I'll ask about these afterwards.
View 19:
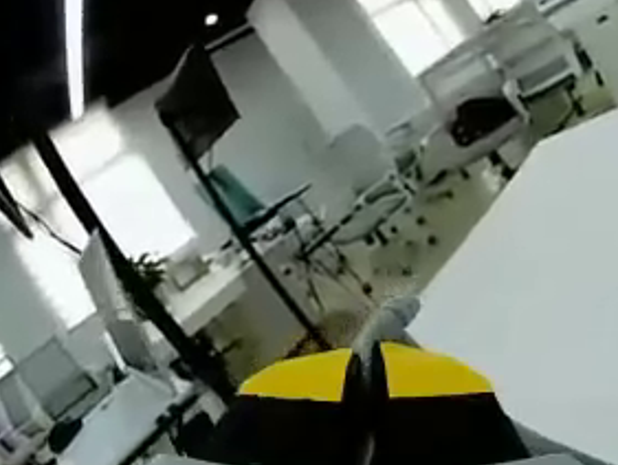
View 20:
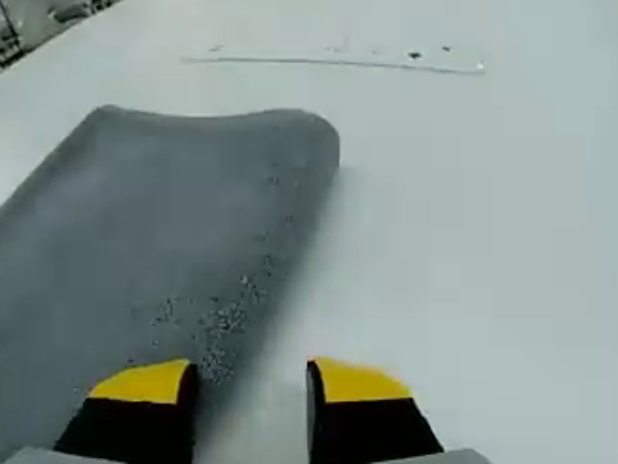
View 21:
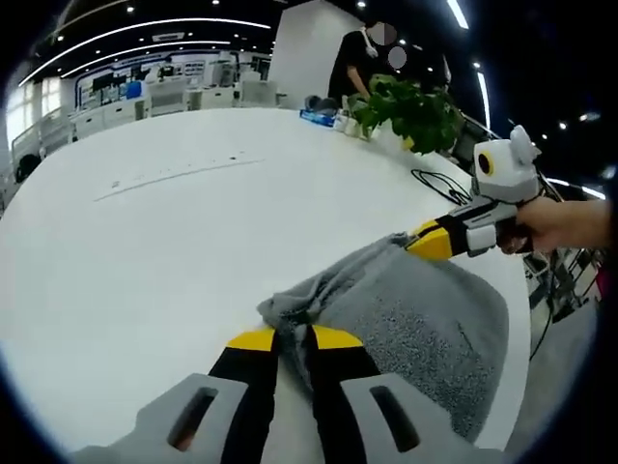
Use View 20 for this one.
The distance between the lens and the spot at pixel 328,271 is 0.17 m.
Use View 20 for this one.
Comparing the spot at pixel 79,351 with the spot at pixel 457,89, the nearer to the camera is the spot at pixel 79,351.
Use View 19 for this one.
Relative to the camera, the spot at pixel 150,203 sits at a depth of 4.49 m.
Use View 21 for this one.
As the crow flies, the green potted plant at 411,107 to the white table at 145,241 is 0.66 m.
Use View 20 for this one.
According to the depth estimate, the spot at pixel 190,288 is 0.14 m from the camera.
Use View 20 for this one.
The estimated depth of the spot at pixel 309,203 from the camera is 0.17 m.
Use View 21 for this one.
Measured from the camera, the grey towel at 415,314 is 0.13 m away.
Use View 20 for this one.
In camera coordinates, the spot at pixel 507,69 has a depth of 0.28 m.
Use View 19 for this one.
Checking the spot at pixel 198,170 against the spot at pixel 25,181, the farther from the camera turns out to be the spot at pixel 25,181.
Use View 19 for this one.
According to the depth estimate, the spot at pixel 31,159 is 4.06 m from the camera.
